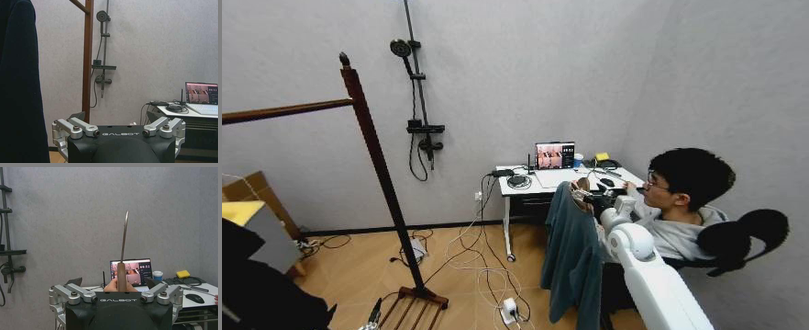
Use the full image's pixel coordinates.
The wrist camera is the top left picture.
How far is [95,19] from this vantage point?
5.189 feet

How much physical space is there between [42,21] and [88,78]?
1.272m

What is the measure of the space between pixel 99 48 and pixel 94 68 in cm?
27.3

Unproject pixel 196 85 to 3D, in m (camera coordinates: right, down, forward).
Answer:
(0.941, 0.025, 1.446)

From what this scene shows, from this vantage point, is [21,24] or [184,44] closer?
[21,24]

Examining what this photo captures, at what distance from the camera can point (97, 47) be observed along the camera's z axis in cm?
161.0

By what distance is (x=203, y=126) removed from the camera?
113.9 centimetres

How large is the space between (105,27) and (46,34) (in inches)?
28.84

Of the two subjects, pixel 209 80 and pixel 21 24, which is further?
pixel 209 80

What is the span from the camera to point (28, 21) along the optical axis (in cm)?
19.9

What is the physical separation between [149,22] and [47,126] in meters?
1.790

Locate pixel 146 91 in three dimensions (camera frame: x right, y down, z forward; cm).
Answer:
(45.1, 10.0, 165.0)

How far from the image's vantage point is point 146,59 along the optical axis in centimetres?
161.4

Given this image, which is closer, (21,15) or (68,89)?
(21,15)

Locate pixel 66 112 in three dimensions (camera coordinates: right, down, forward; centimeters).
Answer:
(-54.7, 37.1, 169.7)

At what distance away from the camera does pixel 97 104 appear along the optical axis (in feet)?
5.511

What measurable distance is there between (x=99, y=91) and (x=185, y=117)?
0.949 meters

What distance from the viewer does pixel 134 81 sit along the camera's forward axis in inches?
64.63

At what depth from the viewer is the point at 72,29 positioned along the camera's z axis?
1.599 m

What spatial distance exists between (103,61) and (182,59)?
37.22 inches

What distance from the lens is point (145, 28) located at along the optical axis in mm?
1579
